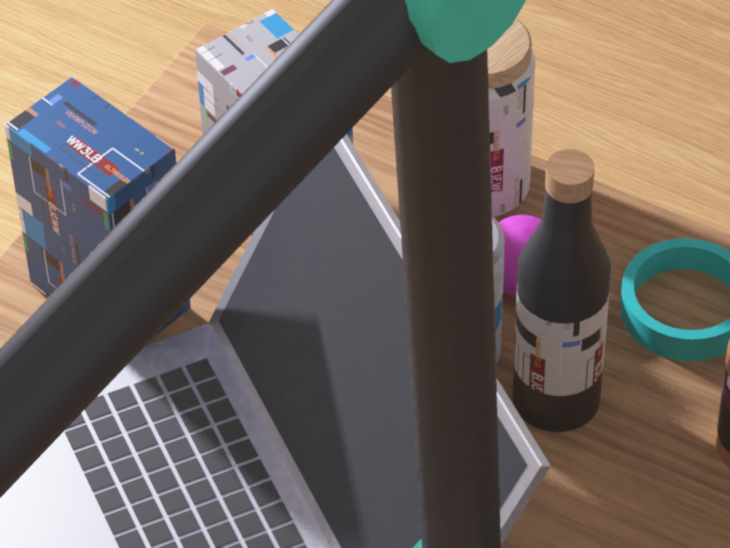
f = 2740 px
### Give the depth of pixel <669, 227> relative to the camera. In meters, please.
Close to 1.97 meters.

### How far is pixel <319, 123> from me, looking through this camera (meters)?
Close to 1.14 meters.

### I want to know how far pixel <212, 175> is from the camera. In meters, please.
About 1.14 meters.

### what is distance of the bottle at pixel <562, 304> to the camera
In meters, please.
Roughly 1.75 meters from the viewpoint.

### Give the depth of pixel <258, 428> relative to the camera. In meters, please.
That's 1.84 meters.

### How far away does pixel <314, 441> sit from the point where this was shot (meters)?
Close to 1.79 meters.

